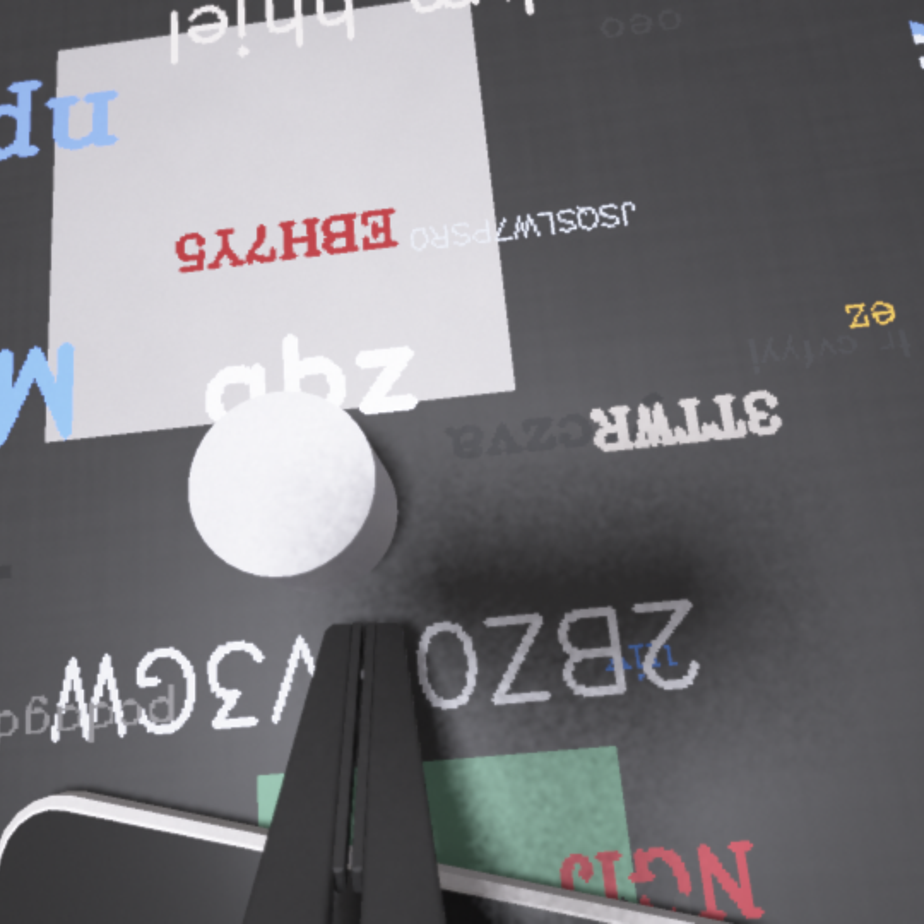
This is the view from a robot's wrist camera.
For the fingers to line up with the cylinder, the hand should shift 0.010m left.
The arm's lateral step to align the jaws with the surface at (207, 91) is 0.035m left.
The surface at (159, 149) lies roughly 0.112m from the fingertips.
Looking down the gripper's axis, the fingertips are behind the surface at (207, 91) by 0.094m.
